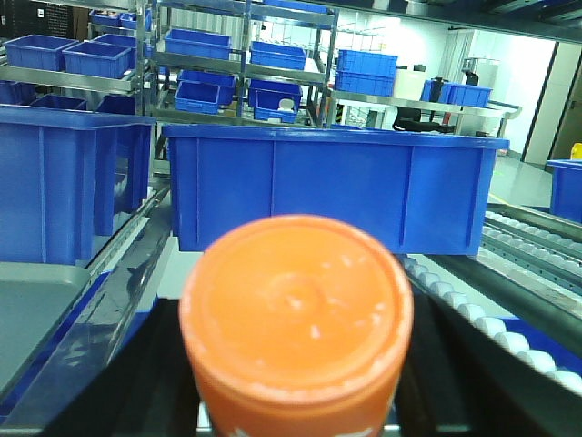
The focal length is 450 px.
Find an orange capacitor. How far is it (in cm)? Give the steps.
Pixel: (296, 310)
Edges: (180, 325), (412, 325)
Size in pixels = 412 − 180 = 232 px
Physical size ≈ 4.2 cm
Distance = focal length × physical size ÷ size in pixels = 450 × 4.2 ÷ 232 = 8.1 cm
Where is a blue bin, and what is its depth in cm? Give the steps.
Pixel: (336, 191)
Edges: (171, 187), (489, 195)
Size in pixels = √((489 − 171)² + (195 − 187)²) = 318 px
Physical size ≈ 43.7 cm
Distance = focal length × physical size ÷ size in pixels = 450 × 43.7 ÷ 318 = 61.8 cm
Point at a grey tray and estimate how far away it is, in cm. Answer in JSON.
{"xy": [36, 319], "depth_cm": 37.3}
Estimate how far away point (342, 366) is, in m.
0.074
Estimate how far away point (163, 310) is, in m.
0.104
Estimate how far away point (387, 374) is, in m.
0.076
